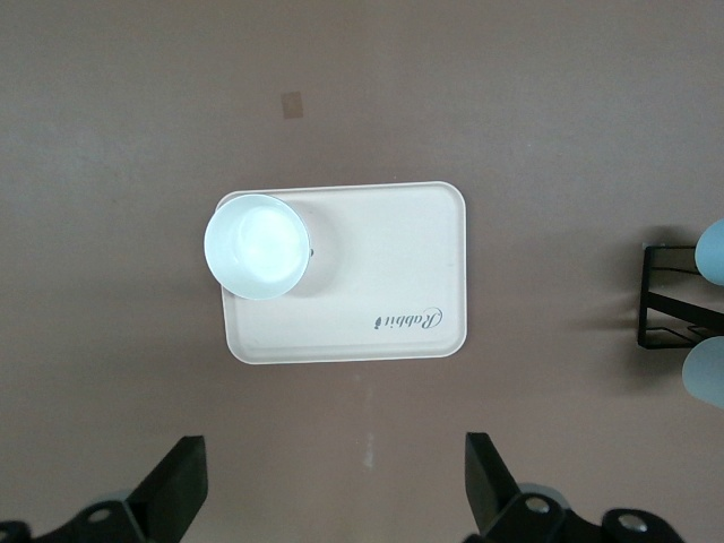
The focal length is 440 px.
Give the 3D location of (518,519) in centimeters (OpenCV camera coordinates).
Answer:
(3.5, 5.6, 9.9)

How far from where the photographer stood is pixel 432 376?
574 millimetres

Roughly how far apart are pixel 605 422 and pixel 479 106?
1.453ft

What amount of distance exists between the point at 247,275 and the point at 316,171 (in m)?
0.152

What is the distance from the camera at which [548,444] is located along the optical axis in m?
0.587

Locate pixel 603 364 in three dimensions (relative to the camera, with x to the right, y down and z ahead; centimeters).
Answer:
(31.1, 11.6, 56.9)

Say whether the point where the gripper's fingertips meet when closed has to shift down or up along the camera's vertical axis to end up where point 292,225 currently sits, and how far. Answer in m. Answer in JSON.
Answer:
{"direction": "up", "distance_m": 0.123}

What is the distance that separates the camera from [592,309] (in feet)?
1.831

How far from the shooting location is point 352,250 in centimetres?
54.9

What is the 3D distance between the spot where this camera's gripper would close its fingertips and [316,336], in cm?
40.6

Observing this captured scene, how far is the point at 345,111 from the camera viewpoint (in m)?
0.523

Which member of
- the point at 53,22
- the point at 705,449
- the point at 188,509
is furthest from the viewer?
the point at 705,449

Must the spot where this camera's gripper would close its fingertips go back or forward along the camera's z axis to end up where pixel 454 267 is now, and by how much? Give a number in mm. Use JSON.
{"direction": "forward", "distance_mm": 386}

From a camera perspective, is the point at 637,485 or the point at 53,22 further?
the point at 637,485

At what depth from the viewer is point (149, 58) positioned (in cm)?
51.6

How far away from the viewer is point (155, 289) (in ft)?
1.839

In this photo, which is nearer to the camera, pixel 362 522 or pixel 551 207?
pixel 551 207

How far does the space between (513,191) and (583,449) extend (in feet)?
1.181

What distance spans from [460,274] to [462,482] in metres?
0.289

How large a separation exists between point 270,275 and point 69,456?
15.33 inches

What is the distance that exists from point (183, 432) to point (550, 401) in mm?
494

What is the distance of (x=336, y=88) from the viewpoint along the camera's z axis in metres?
0.518

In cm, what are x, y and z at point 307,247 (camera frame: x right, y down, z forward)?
(-6.5, -3.3, 49.2)

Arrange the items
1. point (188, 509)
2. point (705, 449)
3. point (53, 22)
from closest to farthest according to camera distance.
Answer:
1. point (188, 509)
2. point (53, 22)
3. point (705, 449)

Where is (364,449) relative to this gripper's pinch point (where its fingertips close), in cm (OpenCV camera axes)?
(0.9, 17.2, 42.7)

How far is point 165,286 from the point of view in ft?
1.837
